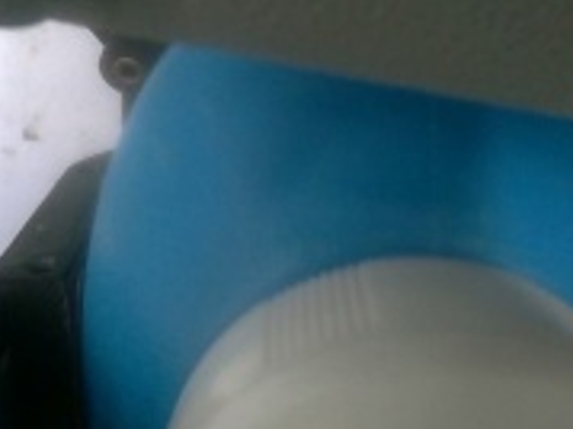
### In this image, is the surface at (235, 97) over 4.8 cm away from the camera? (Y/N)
Y

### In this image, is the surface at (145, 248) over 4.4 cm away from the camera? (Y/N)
Y

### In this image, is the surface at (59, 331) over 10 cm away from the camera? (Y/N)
N

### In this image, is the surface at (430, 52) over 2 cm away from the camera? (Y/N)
Y

